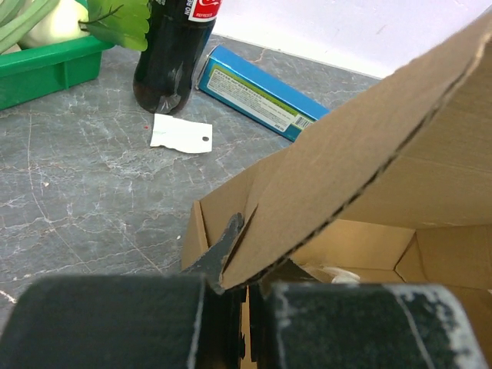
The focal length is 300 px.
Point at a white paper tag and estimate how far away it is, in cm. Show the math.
Pixel: (185, 136)
Endpoints: (153, 129), (211, 140)
Size in pixels = sqrt((211 - 153)**2 + (140 - 129)**2) = 59 px
Real size ~ 6.6 cm
Distance from the camera = focal length * real size / size in pixels = 300 * 6.6 / 59 = 33.6 cm
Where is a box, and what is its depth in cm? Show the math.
Pixel: (231, 80)
Endpoints: (249, 116), (272, 76)
Size in pixels = sqrt((272 - 249)**2 + (116 - 76)**2) = 46 px
Real size ~ 6.0 cm
Distance from the camera = focal length * real size / size in pixels = 300 * 6.0 / 46 = 39.1 cm
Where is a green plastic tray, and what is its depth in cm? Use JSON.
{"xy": [33, 73], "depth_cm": 26.4}
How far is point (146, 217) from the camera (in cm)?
28.2
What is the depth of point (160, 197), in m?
0.298
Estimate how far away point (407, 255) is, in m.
0.346
